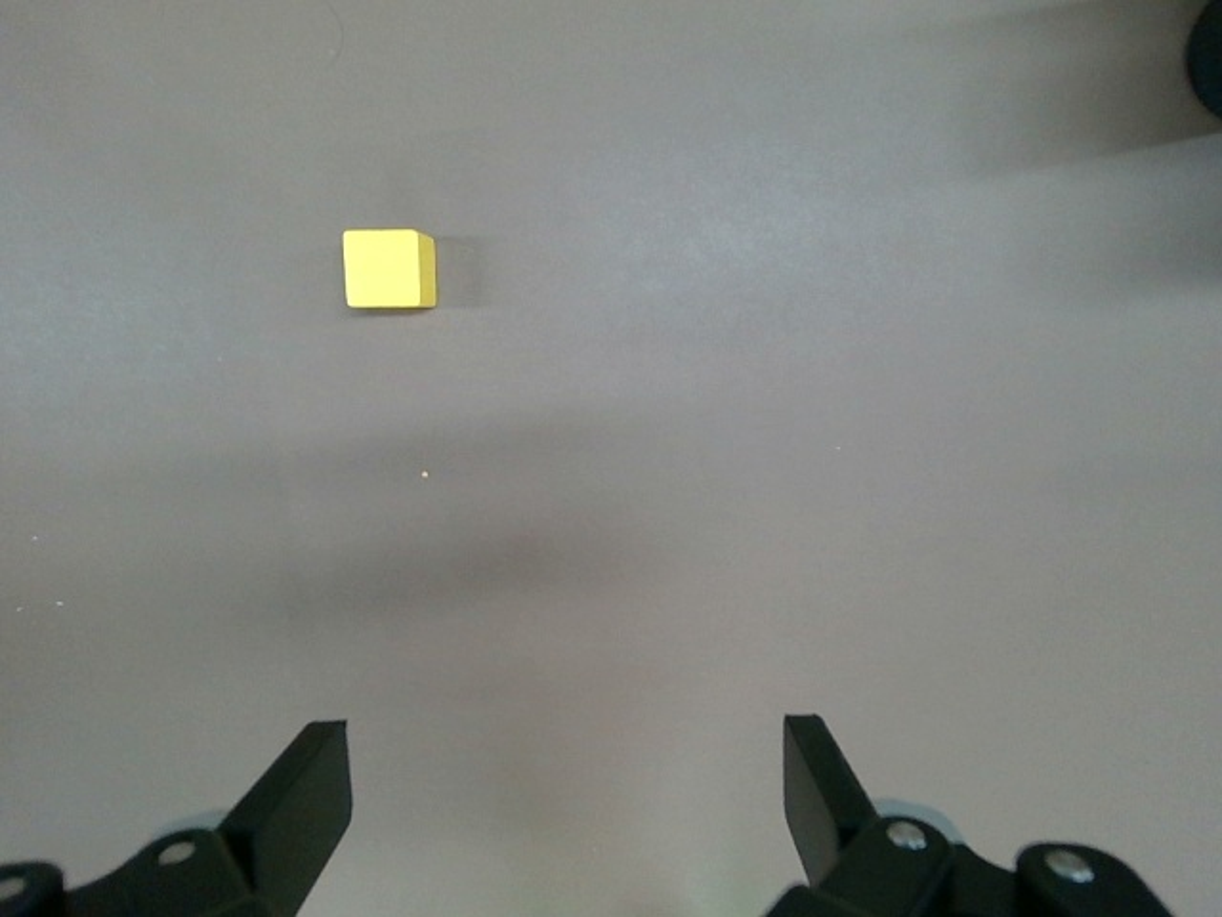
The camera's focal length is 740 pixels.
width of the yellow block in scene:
5.8cm
